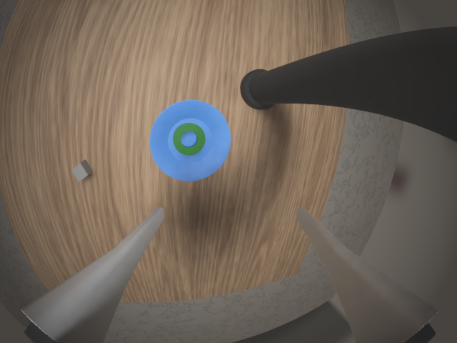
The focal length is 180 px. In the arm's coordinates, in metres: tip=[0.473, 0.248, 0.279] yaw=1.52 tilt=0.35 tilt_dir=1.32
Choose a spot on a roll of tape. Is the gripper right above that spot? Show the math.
Roll of tape: pixel (190, 148)
Where the gripper would land: (188, 150)
Offset right in the picture ≈ 0.004 m
Offset up in the picture ≈ 0.003 m
Picture right, in the arm's axes = (cos(yaw), sin(yaw)) = (cos(1.52), sin(1.52)) = (0.051, 0.999)
Picture up, in the arm's axes = (-sin(yaw), cos(yaw)) = (-0.999, 0.051)
Move = offset right * picture right + offset up * picture up = 0.004 * (0.051, 0.999) + 0.003 * (-0.999, 0.051) = (-0.003, 0.004) m
Goal = tip + move = (0.473, 0.248) + (-0.003, 0.004) = (0.470, 0.252) m
Distance to move = sqrt((-0.003)^2 + 0.004^2) = 0.005 m
Lined up (within 0.02 m)? 0.005 < 0.02, so yes
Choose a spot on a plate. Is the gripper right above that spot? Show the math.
Plate: pixel (197, 161)
Where the gripper would land: (188, 150)
Offset right in the picture ≈ 0.019 m
Offset up in the picture ≈ -0.030 m
Picture right, in the arm's axes = (cos(yaw), sin(yaw)) = (cos(1.52), sin(1.52)) = (0.051, 0.999)
Picture up, in the arm's axes = (-sin(yaw), cos(yaw)) = (-0.999, 0.051)
Move = offset right * picture right + offset up * picture up = 0.019 * (0.051, 0.999) + (-0.030) * (-0.999, 0.051) = (0.031, 0.017) m
Goal = tip + move = (0.473, 0.248) + (0.031, 0.017) = (0.504, 0.265) m
Distance to move = sqrt(0.031^2 + 0.017^2) = 0.035 m
Lined up (within 0.02 m)? 0.035 >= 0.02, so no
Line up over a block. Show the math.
Block: pixel (82, 170)
Where the gripper would land: (188, 150)
Offset right in the picture ≈ -0.217 m
Offset up in the picture ≈ -0.014 m
Picture right, in the arm's axes = (cos(yaw), sin(yaw)) = (cos(1.52), sin(1.52)) = (0.051, 0.999)
Picture up, in the arm's axes = (-sin(yaw), cos(yaw)) = (-0.999, 0.051)
Move = offset right * picture right + offset up * picture up = -0.217 * (0.051, 0.999) + (-0.014) * (-0.999, 0.051) = (0.003, -0.217) m
Goal = tip + move = (0.473, 0.248) + (0.003, -0.217) = (0.476, 0.031) m
Distance to move = sqrt(0.003^2 + (-0.217)^2) = 0.217 m
Lined up already (within 0.02 m)? 0.217 >= 0.02, so no
